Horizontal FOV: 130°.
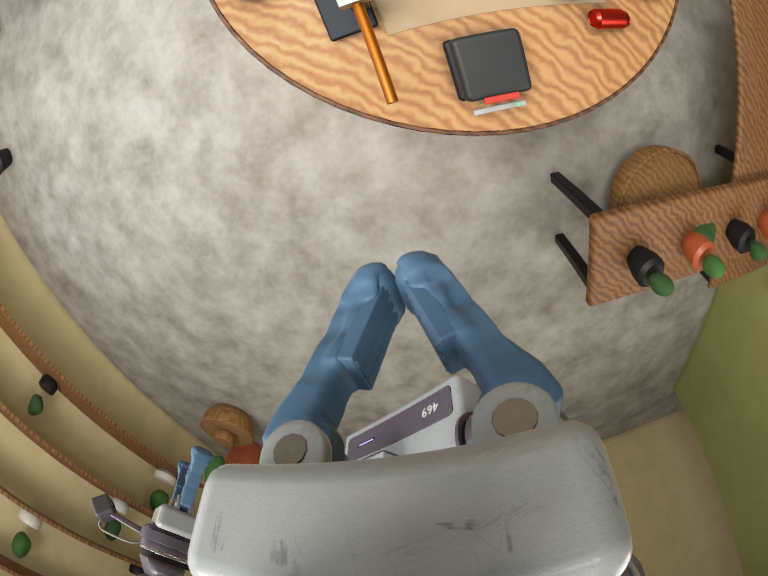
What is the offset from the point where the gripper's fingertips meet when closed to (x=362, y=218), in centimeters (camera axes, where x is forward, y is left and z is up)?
(171.2, 12.4, 38.0)

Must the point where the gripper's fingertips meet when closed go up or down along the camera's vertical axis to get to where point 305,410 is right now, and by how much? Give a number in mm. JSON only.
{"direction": "down", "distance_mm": 34}

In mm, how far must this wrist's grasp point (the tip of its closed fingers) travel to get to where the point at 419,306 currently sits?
28

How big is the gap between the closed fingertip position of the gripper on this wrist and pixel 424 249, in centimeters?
185.3

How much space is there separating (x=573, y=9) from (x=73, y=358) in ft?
14.288

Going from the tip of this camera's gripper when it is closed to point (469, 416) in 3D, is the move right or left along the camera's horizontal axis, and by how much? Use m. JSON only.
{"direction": "right", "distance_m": 0.115}

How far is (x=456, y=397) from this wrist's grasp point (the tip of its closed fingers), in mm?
400

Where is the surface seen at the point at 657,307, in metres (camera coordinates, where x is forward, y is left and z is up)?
(2.185, -2.289, -0.163)

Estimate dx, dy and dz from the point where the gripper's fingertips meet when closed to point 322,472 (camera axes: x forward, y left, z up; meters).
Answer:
(-0.074, 0.016, -0.033)

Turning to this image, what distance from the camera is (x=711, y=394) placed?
2.174 meters

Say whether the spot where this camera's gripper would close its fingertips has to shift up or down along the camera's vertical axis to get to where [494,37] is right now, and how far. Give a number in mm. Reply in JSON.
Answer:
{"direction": "up", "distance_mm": 551}

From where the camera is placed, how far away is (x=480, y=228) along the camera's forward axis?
1.849 metres

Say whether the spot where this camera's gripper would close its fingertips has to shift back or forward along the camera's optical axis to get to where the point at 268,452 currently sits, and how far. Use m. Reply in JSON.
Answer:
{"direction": "back", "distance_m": 0.052}

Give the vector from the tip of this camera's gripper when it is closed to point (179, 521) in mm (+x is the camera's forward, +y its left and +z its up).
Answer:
(114, 210, -236)

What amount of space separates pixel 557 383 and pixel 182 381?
3671mm

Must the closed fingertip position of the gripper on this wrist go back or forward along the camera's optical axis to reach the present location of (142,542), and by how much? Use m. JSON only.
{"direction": "forward", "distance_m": 0.087}

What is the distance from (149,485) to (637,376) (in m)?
5.543

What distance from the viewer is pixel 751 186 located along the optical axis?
930mm

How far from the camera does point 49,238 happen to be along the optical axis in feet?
6.189

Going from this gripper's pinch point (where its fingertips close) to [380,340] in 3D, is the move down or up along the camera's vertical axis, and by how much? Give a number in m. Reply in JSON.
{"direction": "down", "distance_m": 0.019}
